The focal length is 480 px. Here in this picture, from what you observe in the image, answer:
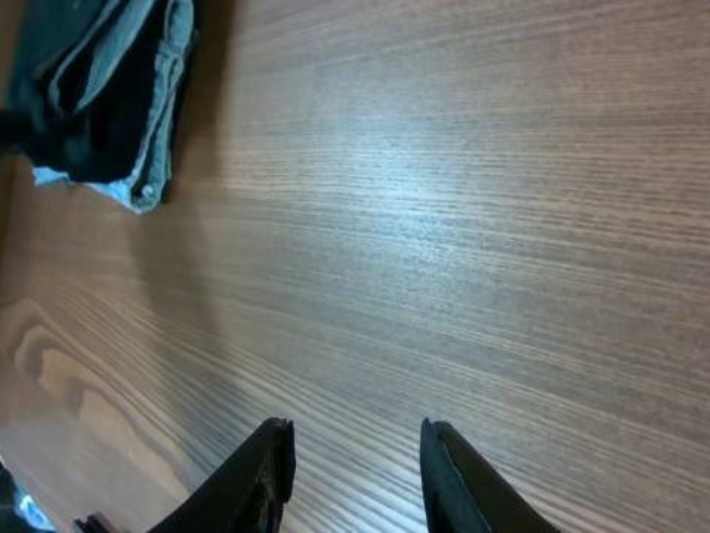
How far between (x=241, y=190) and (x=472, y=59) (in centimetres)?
20.6

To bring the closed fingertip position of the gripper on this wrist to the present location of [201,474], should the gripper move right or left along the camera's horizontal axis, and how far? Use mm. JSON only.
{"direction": "left", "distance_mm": 126}

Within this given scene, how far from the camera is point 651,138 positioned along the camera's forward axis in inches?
8.53

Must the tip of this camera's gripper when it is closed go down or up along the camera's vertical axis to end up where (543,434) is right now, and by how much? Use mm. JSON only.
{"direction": "down", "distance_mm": 48}

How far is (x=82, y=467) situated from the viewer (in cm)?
52.1

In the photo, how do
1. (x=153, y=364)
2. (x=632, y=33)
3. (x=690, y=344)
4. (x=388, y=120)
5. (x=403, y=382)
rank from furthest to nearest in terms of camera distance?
(x=153, y=364) → (x=388, y=120) → (x=403, y=382) → (x=632, y=33) → (x=690, y=344)

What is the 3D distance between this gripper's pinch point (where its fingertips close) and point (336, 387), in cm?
22.5

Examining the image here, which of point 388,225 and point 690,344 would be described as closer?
point 690,344

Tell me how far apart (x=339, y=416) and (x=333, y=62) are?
244 millimetres

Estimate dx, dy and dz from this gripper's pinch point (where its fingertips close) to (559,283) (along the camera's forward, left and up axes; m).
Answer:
(0.141, -0.101, 0.026)

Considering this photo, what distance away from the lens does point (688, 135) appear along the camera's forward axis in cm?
20.8

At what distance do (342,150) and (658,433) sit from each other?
0.241 metres

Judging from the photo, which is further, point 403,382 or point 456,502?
point 403,382

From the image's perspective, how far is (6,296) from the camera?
2.310 feet

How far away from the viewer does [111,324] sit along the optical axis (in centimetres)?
50.5

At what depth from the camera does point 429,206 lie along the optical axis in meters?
0.284

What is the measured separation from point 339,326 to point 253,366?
90 mm

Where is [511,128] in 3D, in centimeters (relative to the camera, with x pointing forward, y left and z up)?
(25.7, -8.4, 7.4)

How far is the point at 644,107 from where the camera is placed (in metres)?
0.219

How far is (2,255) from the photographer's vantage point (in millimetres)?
734

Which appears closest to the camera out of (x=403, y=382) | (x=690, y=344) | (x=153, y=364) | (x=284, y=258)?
(x=690, y=344)

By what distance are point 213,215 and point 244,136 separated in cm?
7.2

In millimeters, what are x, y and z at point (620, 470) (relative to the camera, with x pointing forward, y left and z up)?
(214, -119, -91)

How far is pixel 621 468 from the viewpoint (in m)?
0.213

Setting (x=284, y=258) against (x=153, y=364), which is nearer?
(x=284, y=258)

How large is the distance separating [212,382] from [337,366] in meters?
0.136

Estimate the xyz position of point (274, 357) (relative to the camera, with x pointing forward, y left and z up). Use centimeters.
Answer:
(35.3, 5.9, -6.7)
